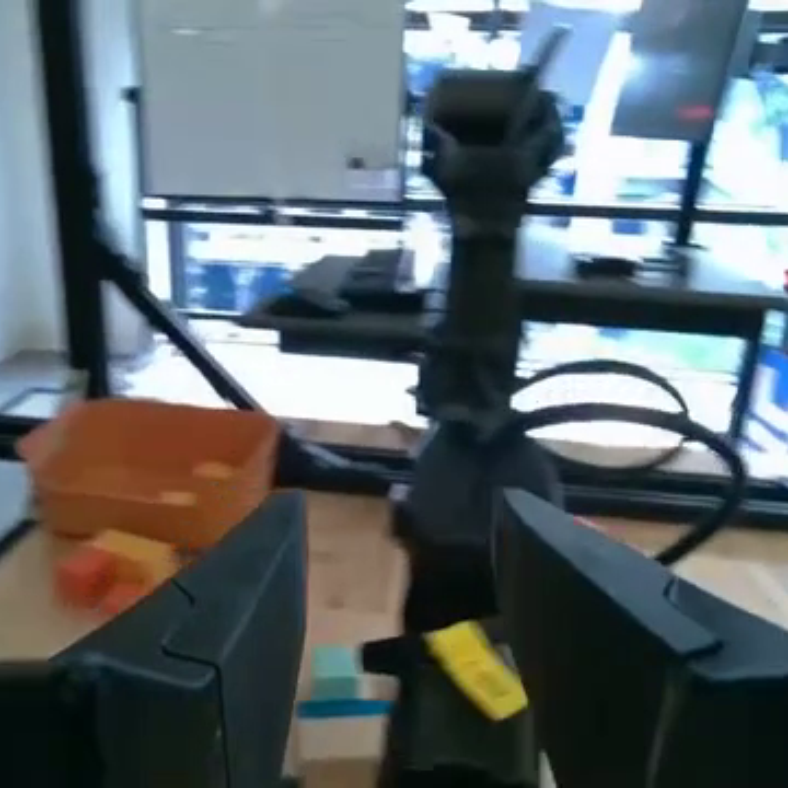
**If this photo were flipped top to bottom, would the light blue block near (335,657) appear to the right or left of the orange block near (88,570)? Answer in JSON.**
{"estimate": "right"}

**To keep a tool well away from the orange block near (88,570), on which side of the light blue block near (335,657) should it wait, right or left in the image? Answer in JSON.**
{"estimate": "right"}

